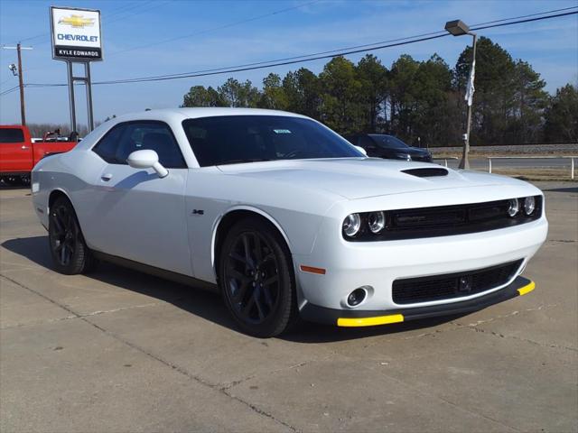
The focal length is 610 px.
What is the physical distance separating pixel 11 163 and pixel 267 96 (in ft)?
207

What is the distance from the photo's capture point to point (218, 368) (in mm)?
3477

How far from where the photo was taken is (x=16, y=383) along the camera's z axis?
10.9 ft

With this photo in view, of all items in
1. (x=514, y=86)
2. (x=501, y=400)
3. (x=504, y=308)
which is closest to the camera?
(x=501, y=400)

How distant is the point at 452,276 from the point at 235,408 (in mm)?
1488

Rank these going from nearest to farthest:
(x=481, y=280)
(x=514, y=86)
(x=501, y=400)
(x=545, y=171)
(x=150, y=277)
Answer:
(x=501, y=400) < (x=481, y=280) < (x=150, y=277) < (x=545, y=171) < (x=514, y=86)

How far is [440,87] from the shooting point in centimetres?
7962

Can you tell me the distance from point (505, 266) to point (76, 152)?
13.1 feet

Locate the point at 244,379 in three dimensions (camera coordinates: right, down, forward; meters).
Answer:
(-0.24, 0.89, 3.32)

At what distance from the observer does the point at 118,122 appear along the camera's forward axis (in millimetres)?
5395

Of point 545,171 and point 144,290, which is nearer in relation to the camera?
point 144,290

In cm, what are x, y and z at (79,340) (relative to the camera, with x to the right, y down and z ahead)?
(-138, 81, 400)

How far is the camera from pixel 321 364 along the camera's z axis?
3506mm

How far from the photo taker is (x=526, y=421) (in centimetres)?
286

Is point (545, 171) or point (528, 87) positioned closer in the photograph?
point (545, 171)

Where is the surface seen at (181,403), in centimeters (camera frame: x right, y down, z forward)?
(-53, 93, 303)

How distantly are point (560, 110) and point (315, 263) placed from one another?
64961 millimetres

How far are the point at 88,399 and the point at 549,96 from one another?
232 feet

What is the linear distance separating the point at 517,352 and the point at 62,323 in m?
3.09

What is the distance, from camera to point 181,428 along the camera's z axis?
2793mm

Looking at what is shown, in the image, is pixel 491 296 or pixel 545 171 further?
pixel 545 171

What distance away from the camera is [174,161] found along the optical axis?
4547mm

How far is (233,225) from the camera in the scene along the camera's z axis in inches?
158
